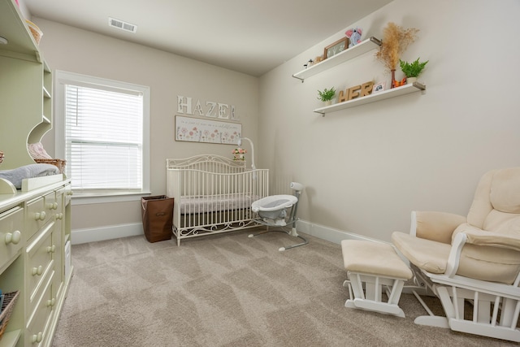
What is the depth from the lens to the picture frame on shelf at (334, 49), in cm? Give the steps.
Opposite edges: (323, 54), (349, 40)
True span across the view: about 32.9 cm
Span in pixels = sqrt((349 - 323)^2 + (54 - 40)^2) = 30 px
Focal length: about 230 px
Depth = focal length * true span / span in pixels = 230 * 32.9 / 30 = 252.2 cm
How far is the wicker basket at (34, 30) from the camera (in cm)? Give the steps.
Opposite edges: (26, 20), (39, 43)
True span across the view: about 17.2 cm
Span in pixels = sqrt((39 - 26)^2 + (43 - 20)^2) = 26 px
Depth = focal length * true span / span in pixels = 230 * 17.2 / 26 = 152.2 cm
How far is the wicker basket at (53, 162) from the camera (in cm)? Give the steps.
Opposite edges: (34, 159), (64, 171)
True span across the view: about 23.3 cm
Span in pixels = sqrt((64 - 34)^2 + (171 - 159)^2) = 32 px
Depth = focal length * true span / span in pixels = 230 * 23.3 / 32 = 167.5 cm
